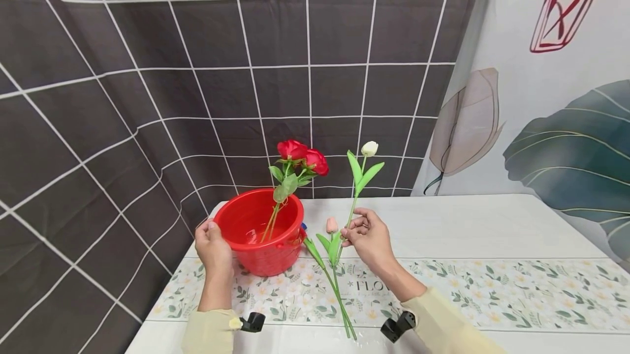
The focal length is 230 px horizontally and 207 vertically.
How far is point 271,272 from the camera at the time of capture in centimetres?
53.4

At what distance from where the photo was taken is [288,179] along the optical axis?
536 millimetres

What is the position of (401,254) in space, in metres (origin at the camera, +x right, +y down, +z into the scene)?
(0.219, 0.210, 0.563)

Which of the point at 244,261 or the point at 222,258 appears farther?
the point at 244,261

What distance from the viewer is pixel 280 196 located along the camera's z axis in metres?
0.53

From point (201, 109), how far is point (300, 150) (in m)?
0.26

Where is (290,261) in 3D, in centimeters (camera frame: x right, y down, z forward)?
(-5.0, 22.0, 54.1)

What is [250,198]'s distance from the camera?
548 mm

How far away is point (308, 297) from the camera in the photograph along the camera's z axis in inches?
19.25

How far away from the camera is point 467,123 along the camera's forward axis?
55.7 centimetres

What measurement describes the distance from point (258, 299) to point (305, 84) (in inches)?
21.05

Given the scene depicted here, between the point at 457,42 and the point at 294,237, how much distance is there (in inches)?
21.75

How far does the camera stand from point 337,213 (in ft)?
2.29

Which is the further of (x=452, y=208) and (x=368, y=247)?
(x=452, y=208)

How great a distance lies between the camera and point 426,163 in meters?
0.64

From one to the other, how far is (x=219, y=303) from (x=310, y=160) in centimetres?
36.9

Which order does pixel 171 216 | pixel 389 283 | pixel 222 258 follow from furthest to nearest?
pixel 171 216, pixel 222 258, pixel 389 283

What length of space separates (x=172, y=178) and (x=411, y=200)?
2.247ft

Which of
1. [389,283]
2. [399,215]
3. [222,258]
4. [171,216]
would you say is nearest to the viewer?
[389,283]

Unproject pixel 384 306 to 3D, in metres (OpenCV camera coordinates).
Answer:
(0.145, 0.289, 0.462)

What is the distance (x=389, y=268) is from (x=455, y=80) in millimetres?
499

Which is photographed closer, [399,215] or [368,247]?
[368,247]

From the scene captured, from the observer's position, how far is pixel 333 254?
0.55 m
